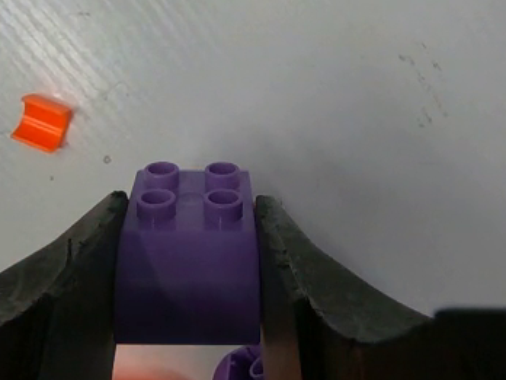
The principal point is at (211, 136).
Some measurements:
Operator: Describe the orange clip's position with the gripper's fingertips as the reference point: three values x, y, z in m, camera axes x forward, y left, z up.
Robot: 0.054, 0.055, 0.024
